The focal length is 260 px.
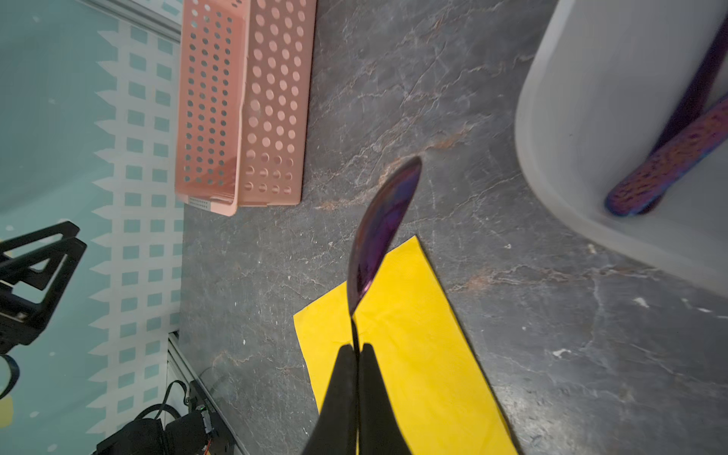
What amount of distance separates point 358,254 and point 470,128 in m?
0.15

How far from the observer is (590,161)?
140 mm

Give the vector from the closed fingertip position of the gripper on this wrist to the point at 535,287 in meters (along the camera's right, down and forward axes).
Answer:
(0.112, -0.009, 0.064)

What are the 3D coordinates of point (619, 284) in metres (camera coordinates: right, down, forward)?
(0.139, 0.033, 0.135)

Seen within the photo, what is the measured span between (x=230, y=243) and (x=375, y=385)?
1.442 feet

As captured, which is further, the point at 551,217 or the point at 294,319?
the point at 294,319

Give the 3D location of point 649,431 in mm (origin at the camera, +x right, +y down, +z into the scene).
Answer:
(146, 100, 128)

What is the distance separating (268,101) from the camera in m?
0.26

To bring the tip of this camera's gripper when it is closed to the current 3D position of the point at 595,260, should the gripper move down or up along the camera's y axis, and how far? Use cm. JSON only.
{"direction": "up", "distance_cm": 2.8}

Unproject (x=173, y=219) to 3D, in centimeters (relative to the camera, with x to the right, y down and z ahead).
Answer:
(-49.1, 0.5, 67.9)

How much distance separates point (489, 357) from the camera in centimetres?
17.6

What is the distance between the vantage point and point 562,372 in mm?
150

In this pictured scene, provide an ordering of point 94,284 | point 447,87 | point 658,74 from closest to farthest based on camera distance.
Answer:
1. point 658,74
2. point 447,87
3. point 94,284

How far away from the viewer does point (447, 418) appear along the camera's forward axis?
0.19m

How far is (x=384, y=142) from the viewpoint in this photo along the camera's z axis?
23.3 centimetres

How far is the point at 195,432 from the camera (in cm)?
45.0

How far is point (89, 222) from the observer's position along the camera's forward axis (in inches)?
22.12

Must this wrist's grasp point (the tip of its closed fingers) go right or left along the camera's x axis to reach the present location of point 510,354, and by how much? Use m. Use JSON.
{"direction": "right", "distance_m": 0.102}

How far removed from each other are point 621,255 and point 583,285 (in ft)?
0.08

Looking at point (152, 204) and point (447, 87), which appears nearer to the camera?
point (447, 87)

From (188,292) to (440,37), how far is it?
0.68 m

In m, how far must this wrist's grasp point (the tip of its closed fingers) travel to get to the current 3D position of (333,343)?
0.20

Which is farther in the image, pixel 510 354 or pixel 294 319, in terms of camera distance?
pixel 294 319

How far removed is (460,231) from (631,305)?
93 millimetres

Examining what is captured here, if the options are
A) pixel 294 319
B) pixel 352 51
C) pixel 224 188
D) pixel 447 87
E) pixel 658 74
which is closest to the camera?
pixel 658 74

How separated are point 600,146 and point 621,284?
7.0cm

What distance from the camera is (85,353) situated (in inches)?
22.65
